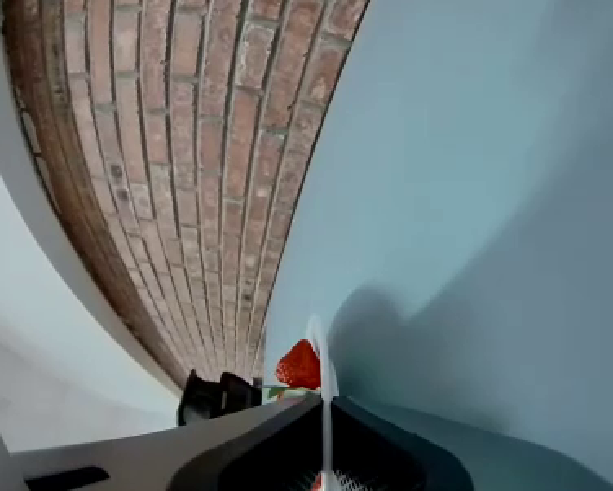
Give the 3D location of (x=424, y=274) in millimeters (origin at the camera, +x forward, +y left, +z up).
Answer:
(116, -60, -14)

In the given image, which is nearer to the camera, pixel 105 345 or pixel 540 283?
pixel 540 283

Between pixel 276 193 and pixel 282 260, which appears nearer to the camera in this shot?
pixel 276 193

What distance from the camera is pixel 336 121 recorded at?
35.6 centimetres

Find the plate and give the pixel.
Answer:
(317,343)

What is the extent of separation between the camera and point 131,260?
2.428ft

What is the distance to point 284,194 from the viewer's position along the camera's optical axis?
575mm

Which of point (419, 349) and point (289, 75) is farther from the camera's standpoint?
point (289, 75)

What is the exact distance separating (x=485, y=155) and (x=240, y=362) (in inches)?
65.80

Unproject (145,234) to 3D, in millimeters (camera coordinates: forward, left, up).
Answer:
(659, 467, 41)

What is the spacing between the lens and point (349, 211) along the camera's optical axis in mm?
238

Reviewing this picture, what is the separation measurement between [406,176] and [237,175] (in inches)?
18.05

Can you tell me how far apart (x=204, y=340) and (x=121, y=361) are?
1.689 ft

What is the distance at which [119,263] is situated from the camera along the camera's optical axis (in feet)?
2.457

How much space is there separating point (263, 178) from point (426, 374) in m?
0.517

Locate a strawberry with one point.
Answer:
[297, 367]

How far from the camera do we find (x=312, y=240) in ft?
1.241

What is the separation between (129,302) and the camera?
0.933 metres

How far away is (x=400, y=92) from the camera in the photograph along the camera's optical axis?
172 mm
